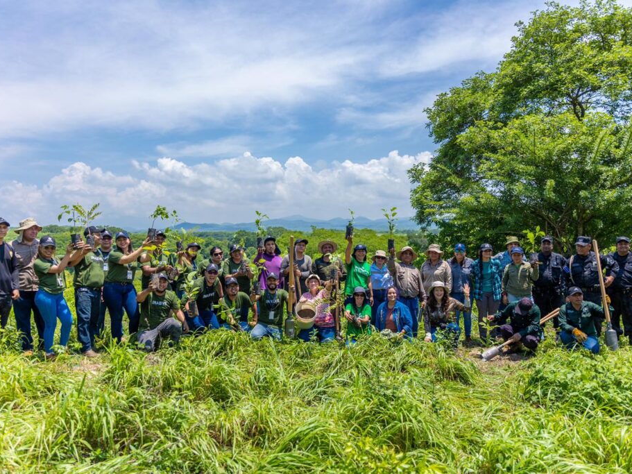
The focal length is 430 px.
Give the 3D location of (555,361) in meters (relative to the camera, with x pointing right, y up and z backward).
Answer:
(2.84, -1.48, -4.98)

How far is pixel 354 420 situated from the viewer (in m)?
3.84

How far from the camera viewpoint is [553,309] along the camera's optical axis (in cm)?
728

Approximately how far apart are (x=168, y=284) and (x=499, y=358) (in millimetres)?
5000

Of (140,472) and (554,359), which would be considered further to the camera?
(554,359)

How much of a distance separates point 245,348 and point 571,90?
545 inches

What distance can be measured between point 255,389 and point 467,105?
14462 mm

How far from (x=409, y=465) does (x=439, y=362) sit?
7.35 ft

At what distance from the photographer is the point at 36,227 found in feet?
19.0

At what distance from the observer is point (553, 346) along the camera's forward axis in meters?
6.15

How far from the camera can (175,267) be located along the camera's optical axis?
650 cm

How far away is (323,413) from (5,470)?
95.3 inches

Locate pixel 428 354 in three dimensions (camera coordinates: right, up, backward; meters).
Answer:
(1.45, -1.52, -5.47)

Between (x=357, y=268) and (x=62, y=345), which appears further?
(x=357, y=268)

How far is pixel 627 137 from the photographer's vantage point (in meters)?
9.97

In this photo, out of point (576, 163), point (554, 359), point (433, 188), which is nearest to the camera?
point (554, 359)

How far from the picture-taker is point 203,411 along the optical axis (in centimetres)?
396

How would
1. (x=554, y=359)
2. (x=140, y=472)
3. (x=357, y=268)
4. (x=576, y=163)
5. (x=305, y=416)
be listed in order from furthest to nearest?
(x=576, y=163) > (x=357, y=268) > (x=554, y=359) > (x=305, y=416) > (x=140, y=472)

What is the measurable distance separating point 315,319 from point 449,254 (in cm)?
916

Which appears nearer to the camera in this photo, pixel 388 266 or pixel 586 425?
pixel 586 425

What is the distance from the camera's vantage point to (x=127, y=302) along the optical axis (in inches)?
249

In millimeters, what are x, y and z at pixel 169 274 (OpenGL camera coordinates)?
(-2217, -570, -6524)

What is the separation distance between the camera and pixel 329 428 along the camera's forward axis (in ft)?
11.6
